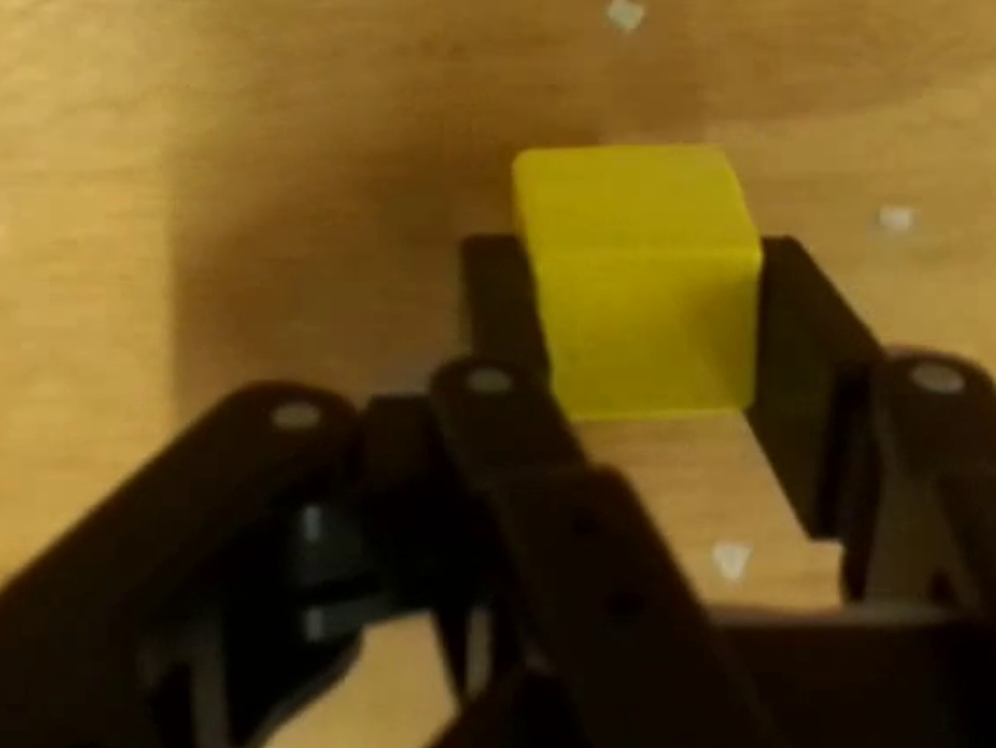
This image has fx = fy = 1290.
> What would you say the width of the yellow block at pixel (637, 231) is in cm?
2.7 centimeters
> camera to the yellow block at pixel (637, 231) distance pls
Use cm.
15.7 centimeters
